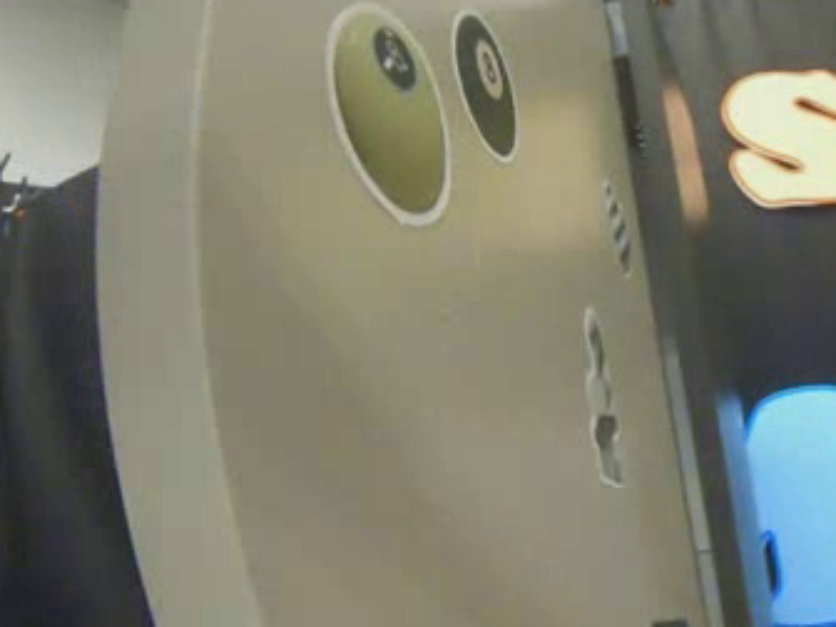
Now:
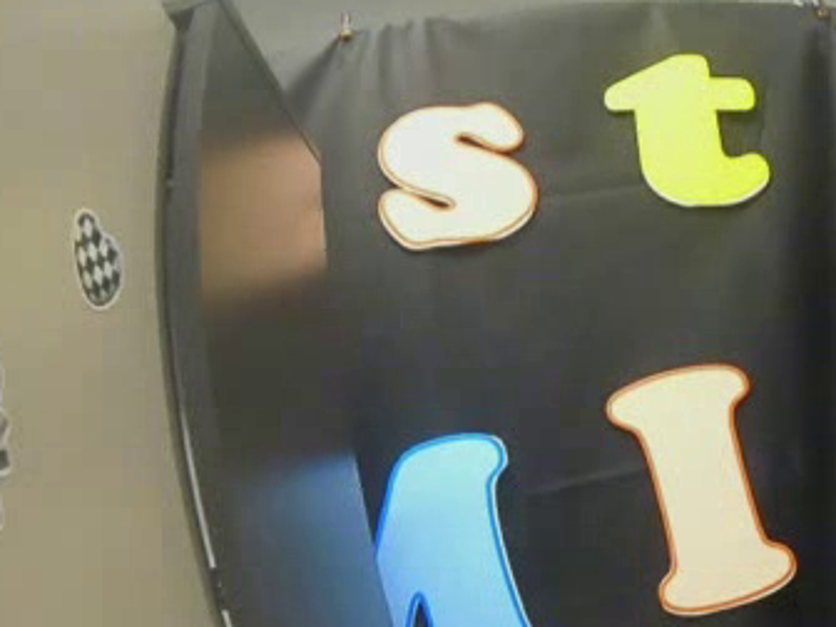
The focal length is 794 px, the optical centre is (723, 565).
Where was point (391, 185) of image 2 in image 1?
[740, 145]
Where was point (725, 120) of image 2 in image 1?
out of view
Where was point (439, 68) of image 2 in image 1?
[766, 32]
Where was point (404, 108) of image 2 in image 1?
[741, 70]
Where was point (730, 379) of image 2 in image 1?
out of view
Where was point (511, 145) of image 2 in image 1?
out of view
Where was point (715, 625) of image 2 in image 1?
out of view
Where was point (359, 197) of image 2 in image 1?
[708, 154]
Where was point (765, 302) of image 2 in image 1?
out of view
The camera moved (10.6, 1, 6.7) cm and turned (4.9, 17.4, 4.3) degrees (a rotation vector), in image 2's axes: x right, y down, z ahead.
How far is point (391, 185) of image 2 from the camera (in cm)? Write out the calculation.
Match in image 1: (740, 145)
Lens distortion: too large to triangulate
Depth by eye ≈ 75.3 cm
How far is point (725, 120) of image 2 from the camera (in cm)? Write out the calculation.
Match in image 1: out of view, so can't triangulate
Depth by eye ≈ 87.2 cm
